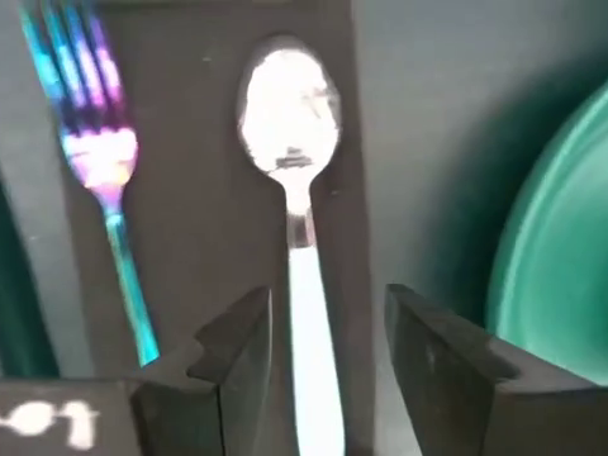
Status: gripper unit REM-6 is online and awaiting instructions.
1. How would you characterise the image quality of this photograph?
The image is somewhat blurry, with bright glare on the metal cutlery.
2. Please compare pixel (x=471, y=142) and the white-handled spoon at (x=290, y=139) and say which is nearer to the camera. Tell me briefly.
the white-handled spoon at (x=290, y=139)
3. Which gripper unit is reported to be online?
The unit reported to be online is REM-6.
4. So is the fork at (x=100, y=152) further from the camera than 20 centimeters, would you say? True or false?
false
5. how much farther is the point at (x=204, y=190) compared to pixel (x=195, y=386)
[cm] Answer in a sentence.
It's 11.1 centimeters farther away.
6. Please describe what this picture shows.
The picture shows a spoon with a pale handle and an iridescent fork lying on a dark rectangular surface, with part of a green rounded object at the right and dark gripper fingers at the bottom.
